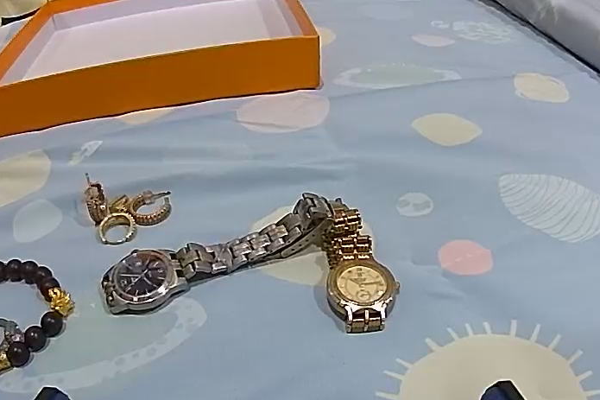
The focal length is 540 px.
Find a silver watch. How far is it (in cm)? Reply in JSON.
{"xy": [148, 278], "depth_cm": 18.5}
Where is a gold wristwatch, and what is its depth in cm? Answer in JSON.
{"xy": [363, 289], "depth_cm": 17.3}
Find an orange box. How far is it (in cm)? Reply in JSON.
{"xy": [124, 41], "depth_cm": 38.6}
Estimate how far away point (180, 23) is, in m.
0.40
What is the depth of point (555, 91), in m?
0.28
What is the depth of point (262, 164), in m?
0.24
